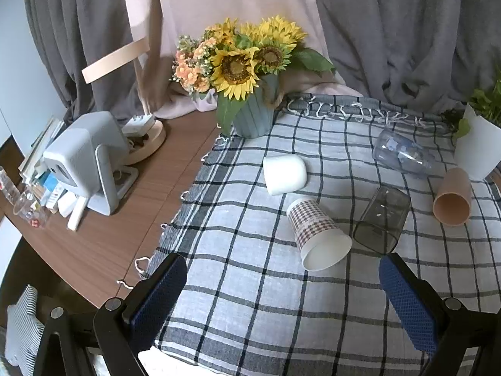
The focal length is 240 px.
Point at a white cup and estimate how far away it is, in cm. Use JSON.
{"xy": [324, 245], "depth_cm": 28.9}
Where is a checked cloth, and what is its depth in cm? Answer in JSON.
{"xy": [250, 315], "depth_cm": 28.0}
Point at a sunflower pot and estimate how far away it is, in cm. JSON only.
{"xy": [252, 121], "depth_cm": 50.8}
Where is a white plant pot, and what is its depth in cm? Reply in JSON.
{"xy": [479, 152], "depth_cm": 37.7}
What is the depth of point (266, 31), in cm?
39.3
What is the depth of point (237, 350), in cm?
24.6
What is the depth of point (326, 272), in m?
0.320
